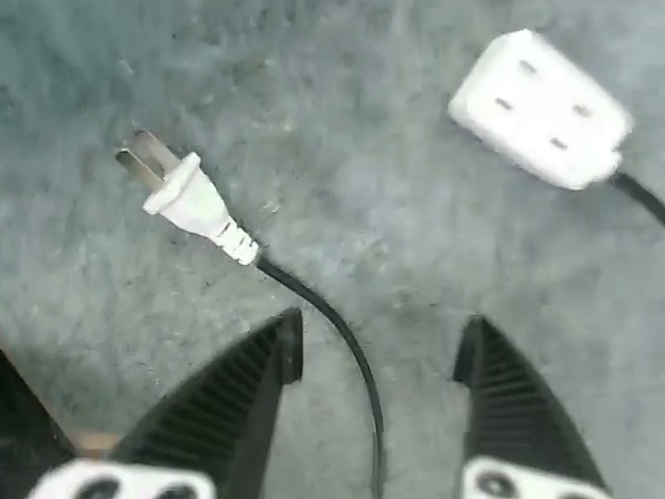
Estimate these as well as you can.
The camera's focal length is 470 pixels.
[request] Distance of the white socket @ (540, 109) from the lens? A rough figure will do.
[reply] 14cm, roughly.
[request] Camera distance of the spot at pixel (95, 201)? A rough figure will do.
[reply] Around 16cm.
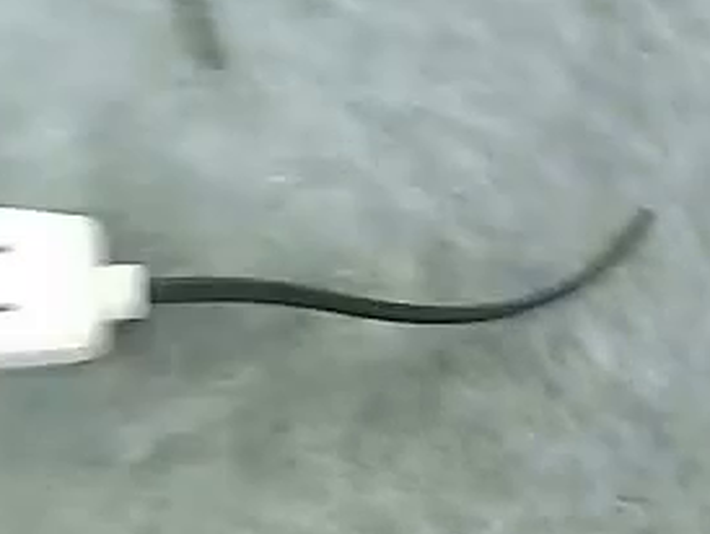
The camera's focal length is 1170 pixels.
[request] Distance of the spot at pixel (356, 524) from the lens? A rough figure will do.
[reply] 26cm, roughly.
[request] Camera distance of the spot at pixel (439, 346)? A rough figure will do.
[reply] Around 27cm.
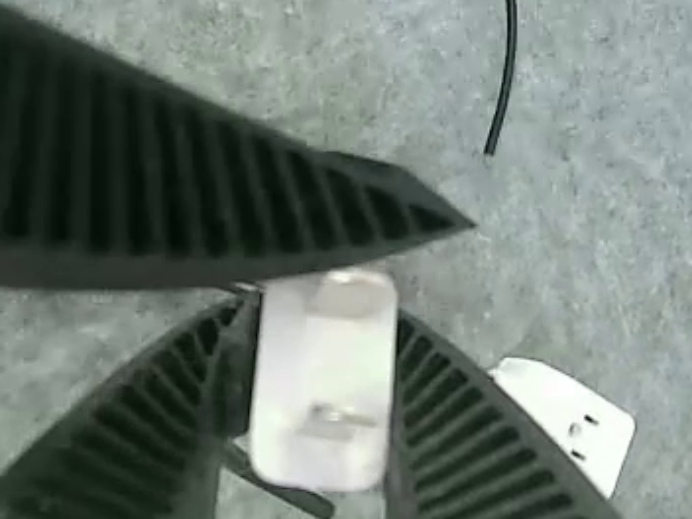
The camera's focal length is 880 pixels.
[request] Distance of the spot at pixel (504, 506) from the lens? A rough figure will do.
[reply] 9cm, roughly.
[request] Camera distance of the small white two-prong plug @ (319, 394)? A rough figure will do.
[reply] Around 10cm.
